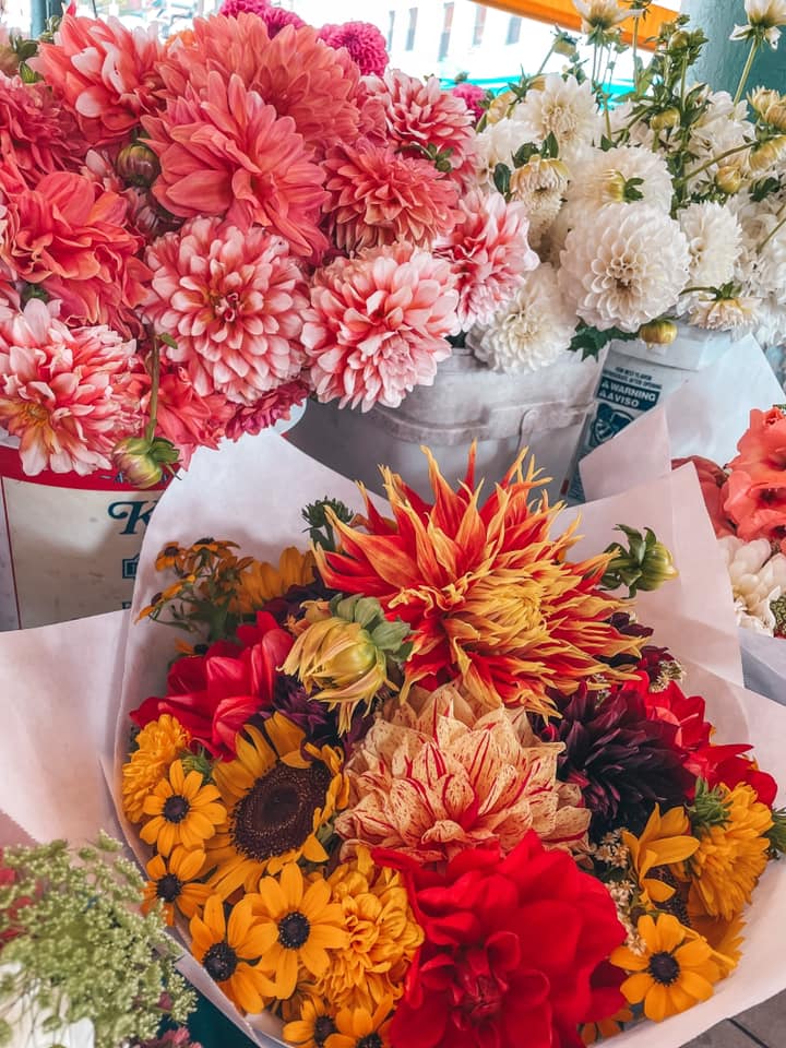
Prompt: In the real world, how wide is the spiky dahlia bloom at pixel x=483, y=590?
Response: around 19.5 centimeters

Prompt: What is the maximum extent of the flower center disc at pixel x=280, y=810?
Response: around 7.3 centimeters

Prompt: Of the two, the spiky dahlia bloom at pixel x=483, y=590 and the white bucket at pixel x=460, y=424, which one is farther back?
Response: the white bucket

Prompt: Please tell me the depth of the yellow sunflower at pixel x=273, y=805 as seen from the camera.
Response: around 79.2 centimeters

